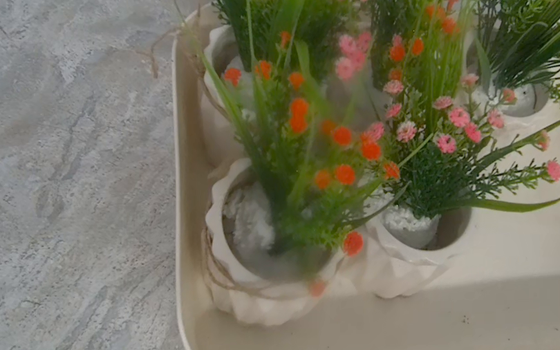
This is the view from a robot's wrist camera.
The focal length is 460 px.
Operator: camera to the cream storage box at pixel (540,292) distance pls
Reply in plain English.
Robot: 348 mm.
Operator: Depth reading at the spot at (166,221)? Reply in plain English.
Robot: 342 mm.
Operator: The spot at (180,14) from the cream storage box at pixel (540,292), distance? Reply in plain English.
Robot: 377 mm
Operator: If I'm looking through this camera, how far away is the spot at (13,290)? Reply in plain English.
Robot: It's roughly 312 mm from the lens.
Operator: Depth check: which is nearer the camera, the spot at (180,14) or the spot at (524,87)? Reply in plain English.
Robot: The spot at (524,87) is nearer.
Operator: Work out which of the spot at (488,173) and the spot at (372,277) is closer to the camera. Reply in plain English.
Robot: Closer: the spot at (488,173)
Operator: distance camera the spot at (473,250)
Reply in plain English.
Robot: It's 356 mm away.
